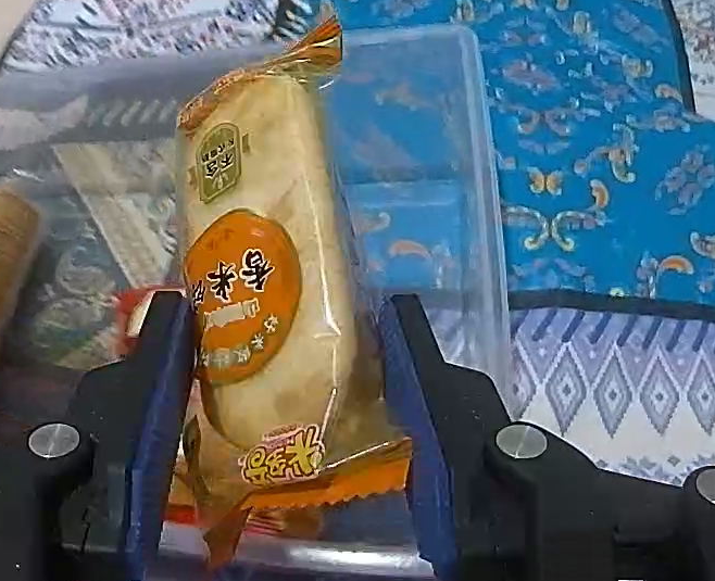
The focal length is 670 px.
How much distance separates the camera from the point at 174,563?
193mm

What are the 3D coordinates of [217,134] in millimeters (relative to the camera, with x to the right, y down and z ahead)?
(-27, -30, 127)

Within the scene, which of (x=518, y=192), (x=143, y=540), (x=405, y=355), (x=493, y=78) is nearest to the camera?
(x=143, y=540)

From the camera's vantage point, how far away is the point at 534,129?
27.0 centimetres

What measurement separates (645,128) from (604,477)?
23.3cm

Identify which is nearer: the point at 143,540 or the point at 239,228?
the point at 143,540

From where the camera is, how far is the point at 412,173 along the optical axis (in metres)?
0.263

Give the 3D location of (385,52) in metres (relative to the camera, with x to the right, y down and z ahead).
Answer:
(0.010, -0.075, 0.204)

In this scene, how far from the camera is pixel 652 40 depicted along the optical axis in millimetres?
330

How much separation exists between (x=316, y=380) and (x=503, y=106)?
21.1cm

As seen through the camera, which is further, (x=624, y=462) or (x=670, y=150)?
(x=670, y=150)

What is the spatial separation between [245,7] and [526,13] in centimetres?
15.6

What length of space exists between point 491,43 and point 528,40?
0.85 inches

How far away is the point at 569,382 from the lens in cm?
21.3

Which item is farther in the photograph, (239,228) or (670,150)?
(670,150)

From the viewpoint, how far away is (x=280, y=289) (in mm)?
111

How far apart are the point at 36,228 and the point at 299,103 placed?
17.9 centimetres

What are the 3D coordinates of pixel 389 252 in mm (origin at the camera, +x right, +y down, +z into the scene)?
(12, -14, 247)

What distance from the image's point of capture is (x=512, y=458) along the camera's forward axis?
8.2 cm

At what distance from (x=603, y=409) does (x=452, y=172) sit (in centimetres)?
11.0

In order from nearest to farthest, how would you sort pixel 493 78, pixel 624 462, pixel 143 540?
pixel 143 540, pixel 624 462, pixel 493 78

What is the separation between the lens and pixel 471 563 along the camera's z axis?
0.073m

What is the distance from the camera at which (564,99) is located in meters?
0.288
